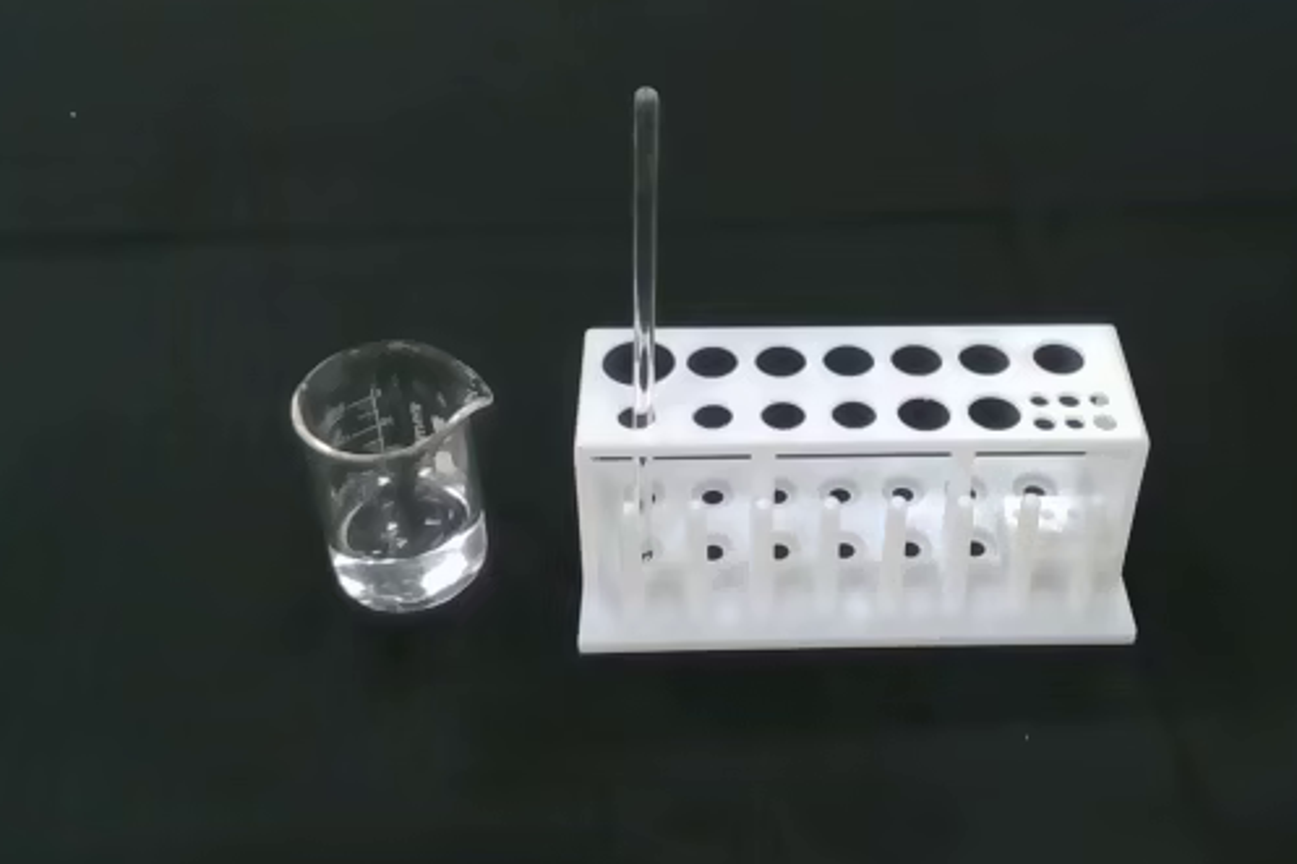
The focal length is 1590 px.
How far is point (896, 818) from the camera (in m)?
0.599
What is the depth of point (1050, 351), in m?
0.675
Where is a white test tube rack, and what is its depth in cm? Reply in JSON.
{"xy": [857, 486], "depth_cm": 65.3}
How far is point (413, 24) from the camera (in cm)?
103.5
